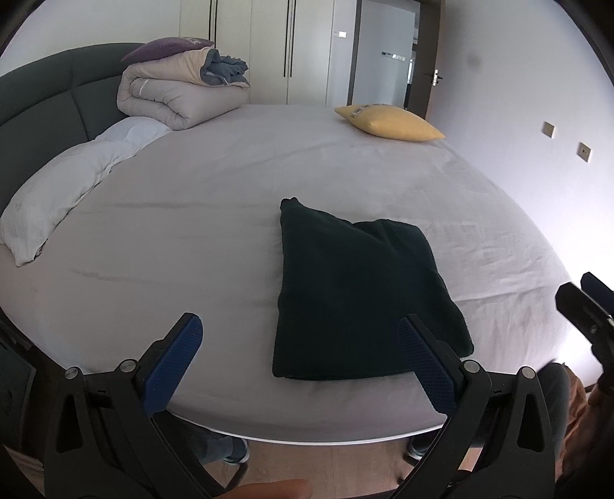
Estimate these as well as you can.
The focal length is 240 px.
Operator: Is the camera more than 400 millimetres away from pixel x=258, y=408?
Robot: nope
Operator: Between pixel x=499, y=289 and pixel x=258, y=408, what's the distance? Tell me briefly.
Robot: Close to 384 millimetres.
Operator: Is the distance from the camera to pixel x=438, y=190 greater than the distance to pixel x=499, y=289?
Robot: yep
Operator: Work out how far pixel x=460, y=350 is from the camera's viewpoint. Tell me briefly.
Robot: Roughly 207 millimetres from the viewpoint.
Operator: Quick one: depth of pixel x=322, y=436? Tell me briefly.
Robot: About 167 millimetres.
Operator: For this image, is the camera closer to pixel x=367, y=315 or not, when compared with pixel x=313, y=374?
Robot: nope
